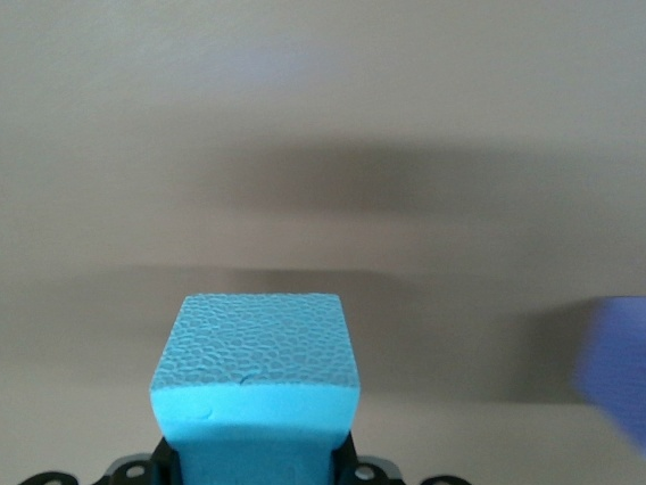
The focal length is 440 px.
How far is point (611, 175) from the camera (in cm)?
20.8
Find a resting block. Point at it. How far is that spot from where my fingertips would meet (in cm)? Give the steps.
Where the fingertips would meet: at (263, 435), depth ~ 16.4 cm
Resting block: at (256, 389), depth ~ 11.7 cm
Ahead = object depth - fingertip depth = 11.7 - 16.4 = -4.7 cm
Right of the fingertips ~ 0.1 cm
Down from the fingertips ~ -2.9 cm
Straight-line distance = sqrt(ahead**2 + right**2 + down**2) = sqrt((-4.7)**2 + 0.1**2 + (-2.9)**2) = 5.5 cm
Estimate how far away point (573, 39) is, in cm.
18.5
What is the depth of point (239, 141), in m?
0.20
